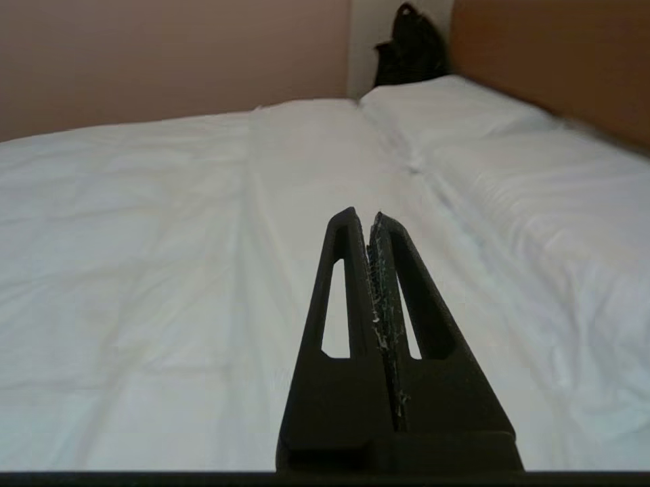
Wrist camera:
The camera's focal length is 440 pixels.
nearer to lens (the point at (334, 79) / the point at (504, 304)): the point at (504, 304)
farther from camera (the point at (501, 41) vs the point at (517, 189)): the point at (501, 41)
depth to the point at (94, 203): 1.068 m
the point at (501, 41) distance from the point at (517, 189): 0.854 m
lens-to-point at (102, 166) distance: 1.325 m
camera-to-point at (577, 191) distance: 0.778 m
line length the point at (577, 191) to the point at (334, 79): 1.936 m
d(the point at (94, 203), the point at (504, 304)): 0.945 m
